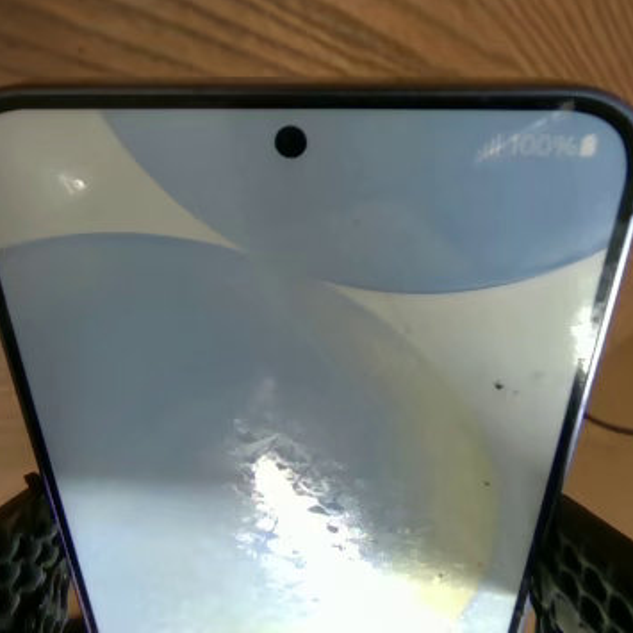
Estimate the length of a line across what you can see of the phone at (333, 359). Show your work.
Actual size: about 7.4 cm
Endpoints: (8, 359), (596, 359)
Apparent size = 596 - 8 = 588 px
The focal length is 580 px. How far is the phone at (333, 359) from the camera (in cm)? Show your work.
Distance from the camera = focal length * actual size / apparent size = 580 * 7.4 / 588 = 7.3 cm
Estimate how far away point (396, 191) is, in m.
0.063
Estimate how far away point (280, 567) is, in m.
0.090
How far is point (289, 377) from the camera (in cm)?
7.4
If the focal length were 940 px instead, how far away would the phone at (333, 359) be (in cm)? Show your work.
Distance from the camera = focal length * actual size / apparent size = 940 * 7.4 / 588 = 11.8 cm
